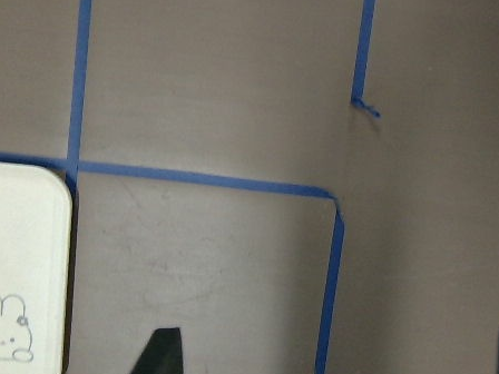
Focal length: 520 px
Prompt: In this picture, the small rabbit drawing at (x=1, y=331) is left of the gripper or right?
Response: Left.

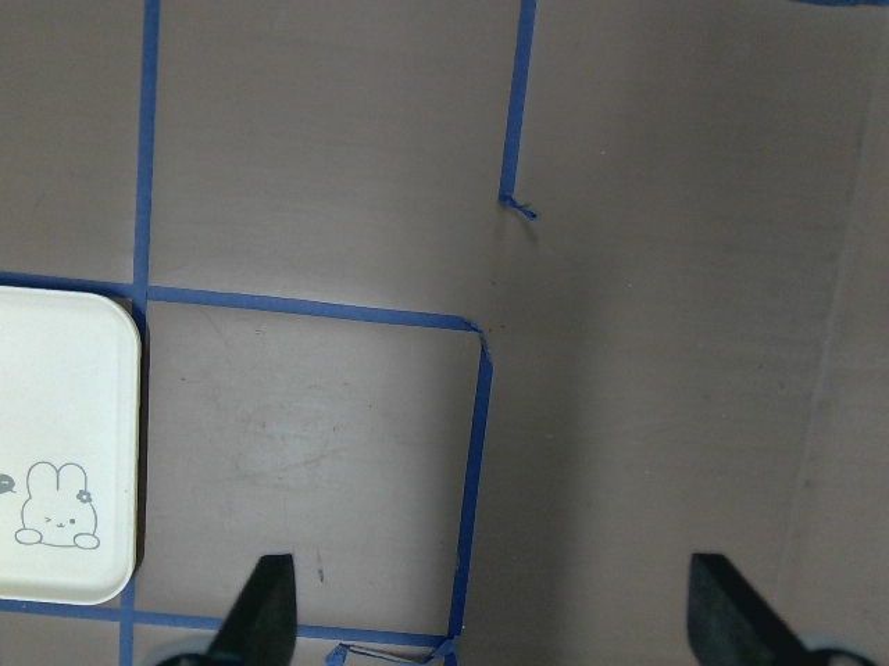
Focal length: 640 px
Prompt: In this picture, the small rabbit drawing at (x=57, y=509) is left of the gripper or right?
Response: Left.

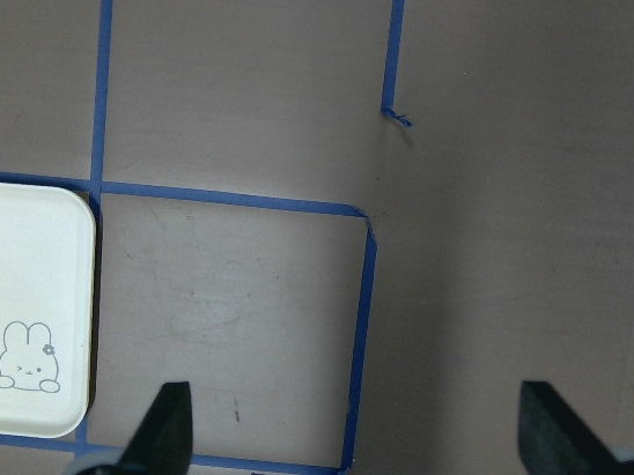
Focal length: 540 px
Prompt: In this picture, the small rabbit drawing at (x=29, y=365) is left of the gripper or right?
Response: Left.

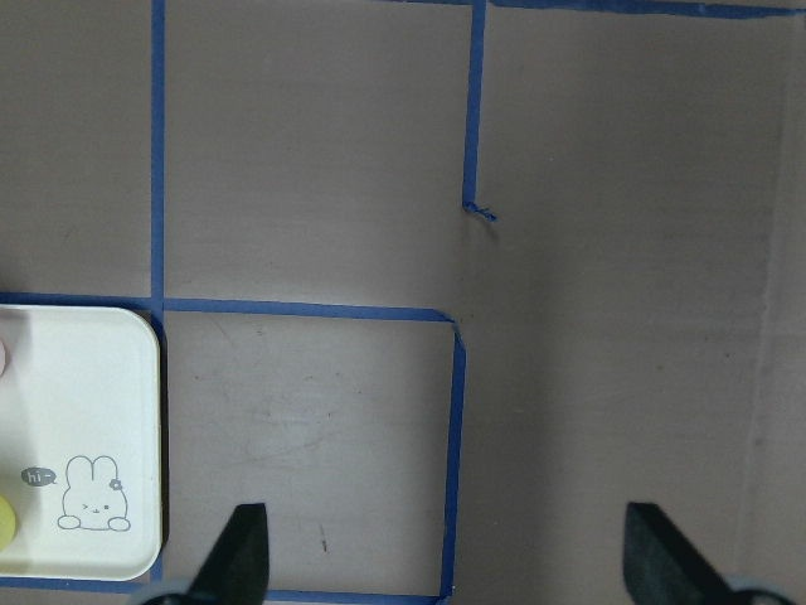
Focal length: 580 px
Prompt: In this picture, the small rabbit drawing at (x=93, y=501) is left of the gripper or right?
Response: Left.

